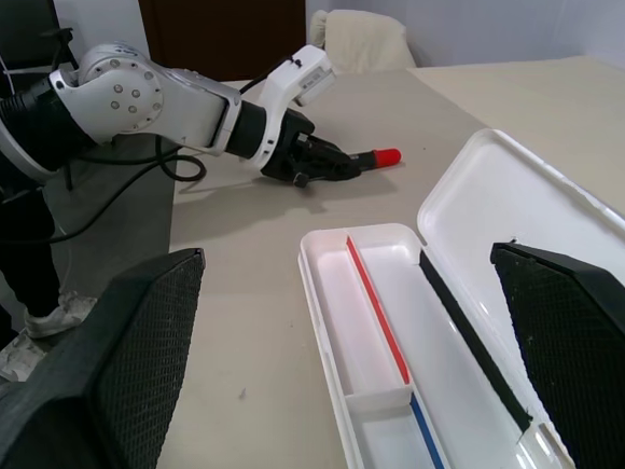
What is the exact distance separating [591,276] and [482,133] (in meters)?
0.246

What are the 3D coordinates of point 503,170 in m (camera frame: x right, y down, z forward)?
(0.125, -0.042, 0.274)

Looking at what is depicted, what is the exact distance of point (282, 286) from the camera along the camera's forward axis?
0.304 meters

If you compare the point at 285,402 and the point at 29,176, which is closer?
the point at 285,402

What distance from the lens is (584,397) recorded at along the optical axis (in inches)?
2.70

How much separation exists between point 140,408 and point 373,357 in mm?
200

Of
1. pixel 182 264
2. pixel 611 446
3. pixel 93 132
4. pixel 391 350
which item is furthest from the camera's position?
pixel 93 132

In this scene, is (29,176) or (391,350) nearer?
(391,350)

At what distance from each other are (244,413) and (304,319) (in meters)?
0.073

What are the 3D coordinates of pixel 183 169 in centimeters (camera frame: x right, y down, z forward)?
(-13.7, -6.9, 45.1)

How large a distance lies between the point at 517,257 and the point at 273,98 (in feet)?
1.068

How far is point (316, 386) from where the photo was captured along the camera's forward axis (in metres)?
0.237

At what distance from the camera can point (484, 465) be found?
197mm

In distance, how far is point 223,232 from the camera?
35.7cm

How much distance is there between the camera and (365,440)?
0.208 metres

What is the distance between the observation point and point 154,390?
0.071 m

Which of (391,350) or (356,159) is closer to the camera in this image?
(391,350)

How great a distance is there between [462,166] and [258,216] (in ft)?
0.578

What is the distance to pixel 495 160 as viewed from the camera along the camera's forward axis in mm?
283

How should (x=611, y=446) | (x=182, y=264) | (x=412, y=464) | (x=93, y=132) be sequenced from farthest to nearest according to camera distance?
1. (x=93, y=132)
2. (x=412, y=464)
3. (x=182, y=264)
4. (x=611, y=446)

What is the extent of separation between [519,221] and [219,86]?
0.842 ft

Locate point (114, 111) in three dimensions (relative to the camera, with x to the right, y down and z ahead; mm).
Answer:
(-145, -91, 310)

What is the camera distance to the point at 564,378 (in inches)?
2.90
